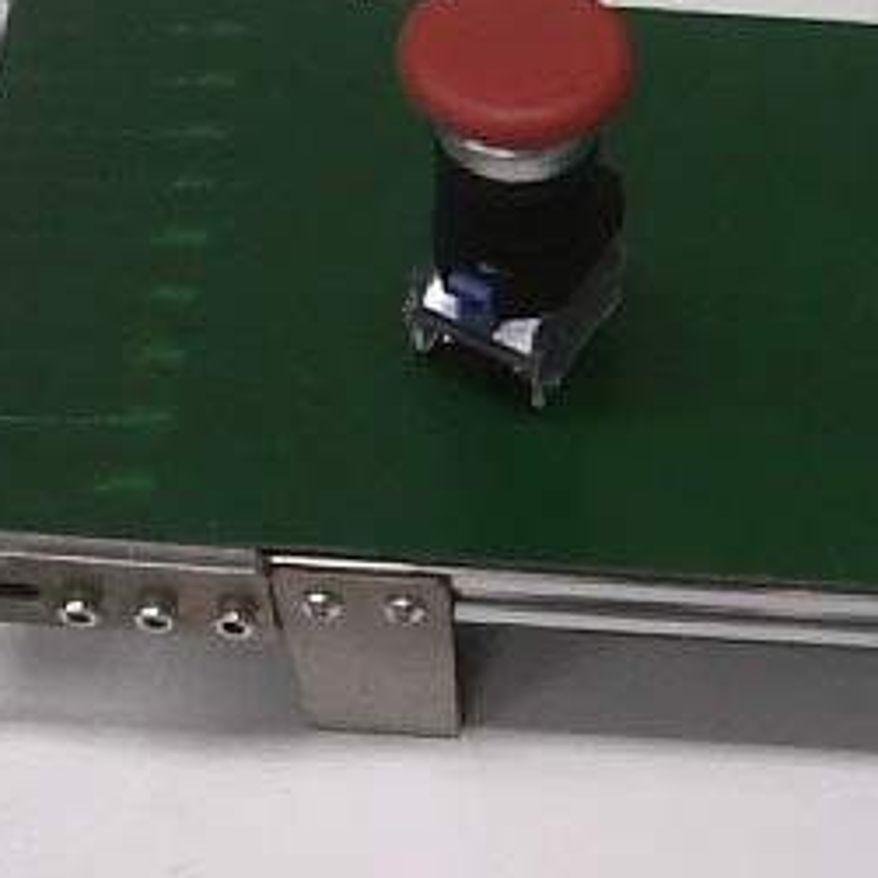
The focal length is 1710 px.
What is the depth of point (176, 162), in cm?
36.0
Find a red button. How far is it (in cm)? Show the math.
Location: (508, 57)
Endpoints: (400, 59), (631, 59)
Apparent size = 631 - 400 = 231 px
Real size ~ 3.9 cm
Depth = focal length * real size / apparent size = 1710 * 3.9 / 231 = 28.9 cm
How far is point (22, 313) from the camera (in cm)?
33.9
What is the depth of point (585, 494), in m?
0.33
